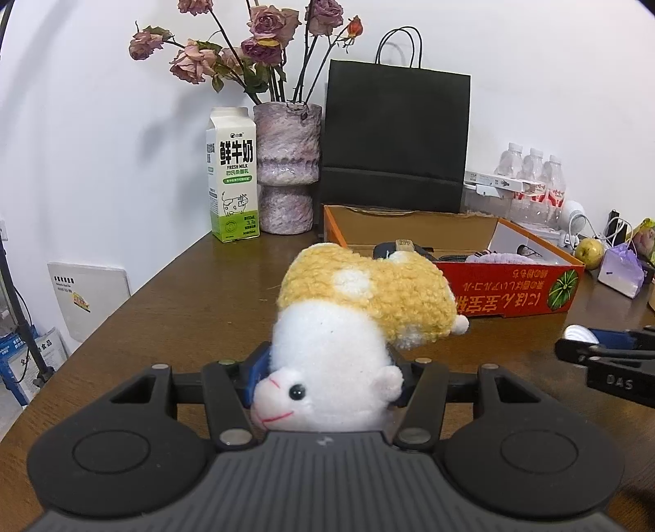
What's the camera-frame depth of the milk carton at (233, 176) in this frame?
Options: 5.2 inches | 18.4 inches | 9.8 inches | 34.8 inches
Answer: 18.4 inches
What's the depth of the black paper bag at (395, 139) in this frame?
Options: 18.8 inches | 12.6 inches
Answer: 18.8 inches
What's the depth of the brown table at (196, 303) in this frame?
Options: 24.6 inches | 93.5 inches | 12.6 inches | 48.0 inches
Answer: 12.6 inches
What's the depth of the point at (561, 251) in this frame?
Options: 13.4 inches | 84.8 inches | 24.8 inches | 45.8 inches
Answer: 13.4 inches
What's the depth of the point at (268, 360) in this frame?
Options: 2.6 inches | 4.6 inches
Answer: 4.6 inches
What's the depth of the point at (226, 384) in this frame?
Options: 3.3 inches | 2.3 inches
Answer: 3.3 inches
